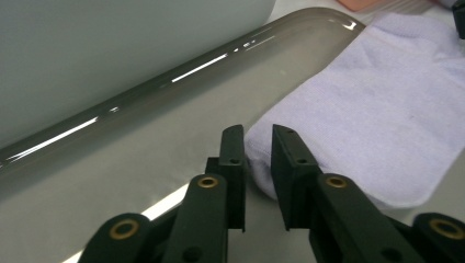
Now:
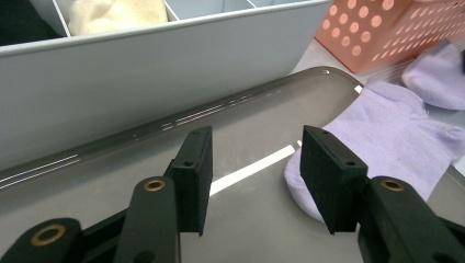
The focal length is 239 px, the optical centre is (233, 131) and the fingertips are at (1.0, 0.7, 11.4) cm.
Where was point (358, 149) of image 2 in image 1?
[352, 107]
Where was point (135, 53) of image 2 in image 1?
out of view
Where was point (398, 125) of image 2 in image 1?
[414, 70]
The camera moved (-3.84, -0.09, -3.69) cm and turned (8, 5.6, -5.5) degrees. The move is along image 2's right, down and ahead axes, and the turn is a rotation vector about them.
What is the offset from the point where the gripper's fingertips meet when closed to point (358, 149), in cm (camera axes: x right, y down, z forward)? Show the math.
In image 1: (352, 107)
Lens distortion: small
Corrected for the turn = (352, 107) rotated by (-8, -5.6, 5.5) degrees = (324, 151)
Shift in x = 324 − 358 = -34 px
Pixels from centre = 324 − 233 = 91 px
Depth = (focal length × move right − pixels from centre × move ahead) ÷ shift = (239 × (-3.84) − 91 × (-3.69)) ÷ (-34) = (-917.76 − (-335.79)) ÷ (-34) = -581.97 ÷ (-34) = 17.1 cm
Right of the camera = (x − centre x) × depth ÷ focal length = (358 − 233) × 17.1 ÷ 239 = 8.9 cm
Down from the camera = (y − centre y) × depth ÷ focal length = (149 − 131) × 17.1 ÷ 239 = 1.3 cm
From the fingertips = (right, down, depth) − fingertips = (8.9, 1.3, 17.1) − (1.0, 0.7, 11.4) = (7.9, 0.6, 5.7) cm
Between the fingers? no
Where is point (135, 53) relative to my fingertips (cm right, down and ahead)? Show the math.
In image 1: out of view, so can't triangulate
Estimated depth ≈ 11.1 cm
Right of the camera = (x − centre x) × depth ÷ focal length = (135 − 233) × 11.1 ÷ 239 = -4.6 cm
Down from the camera = (y − centre y) × depth ÷ focal length = (53 − 131) × 11.1 ÷ 239 = -3.6 cm
From the fingertips = (right, down, depth) − fingertips = (-4.6, -3.6, 11.1) − (1.0, 0.7, 11.4) = (-5.6, -4.3, -0.3) cm
Between the fingers? no
